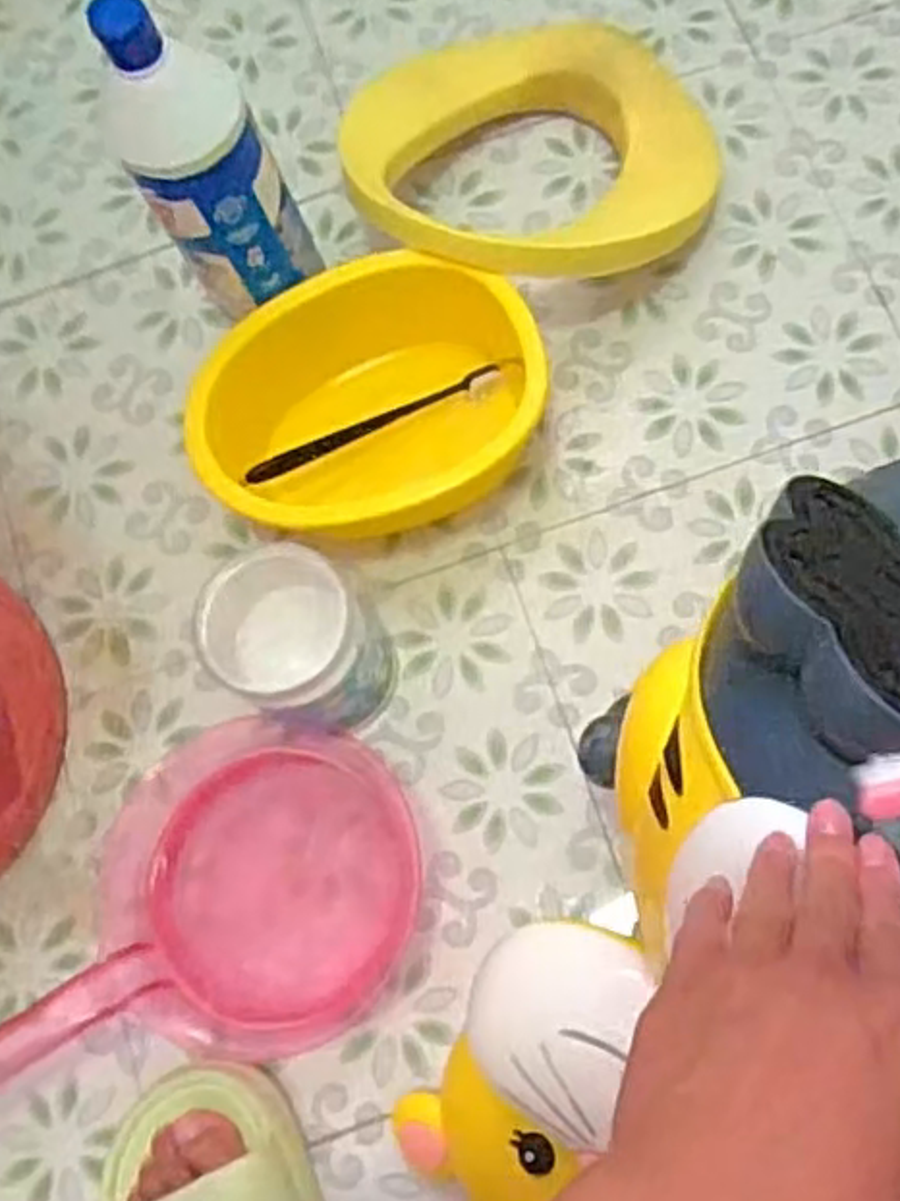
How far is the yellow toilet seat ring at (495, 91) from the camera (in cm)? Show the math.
Edge pixels: (338, 154), (722, 154)
Actual size ≈ 25.5 cm
Size in pixels = 722 - 338 = 384 px
Focal length ≈ 1140 px
Depth = focal length × actual size / size in pixels = 1140 × 25.5 / 384 = 75.7 cm
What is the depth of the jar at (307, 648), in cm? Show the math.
Edge pixels: (193, 636), (389, 636)
Actual size ≈ 11.1 cm
Size in pixels = 389 - 193 = 196 px
Depth = focal length × actual size / size in pixels = 1140 × 11.1 / 196 = 64.6 cm
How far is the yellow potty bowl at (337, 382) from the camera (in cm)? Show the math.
Edge pixels: (186, 398), (550, 395)
Actual size ≈ 22.3 cm
Size in pixels = √((550 - 186)² + (398 - 395)²) = 364 px
Depth = focal length × actual size / size in pixels = 1140 × 22.3 / 364 = 69.8 cm
